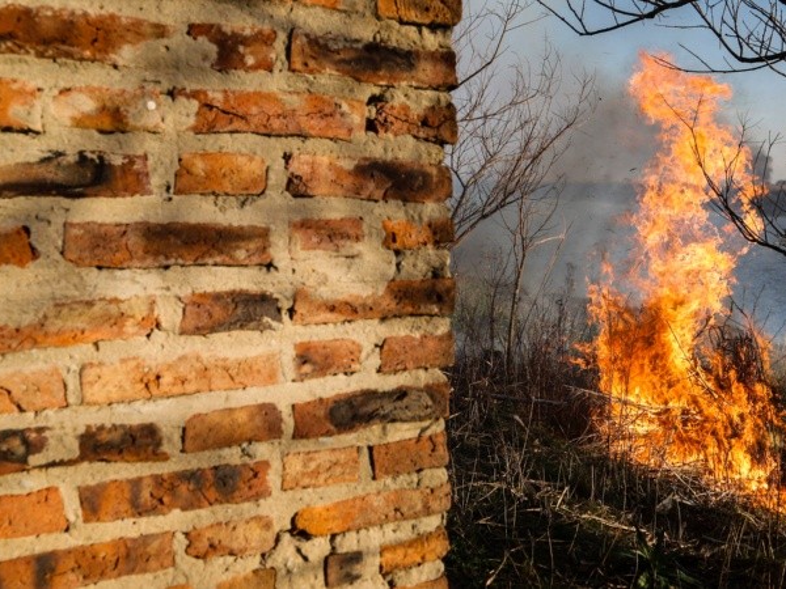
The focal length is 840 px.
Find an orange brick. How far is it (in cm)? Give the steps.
Pixel: (164, 244)
Edge pixels: (64, 244), (269, 246)
Size in the image = √((269 − 64)² + (246 − 244)²) = 205 px
Physical size ≈ 22.3 cm
Depth = focal length × physical size ÷ size in the image = 840 × 22.3 ÷ 205 = 91.4 cm
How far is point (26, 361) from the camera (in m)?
0.877
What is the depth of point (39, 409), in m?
0.885
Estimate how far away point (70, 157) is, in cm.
87.4
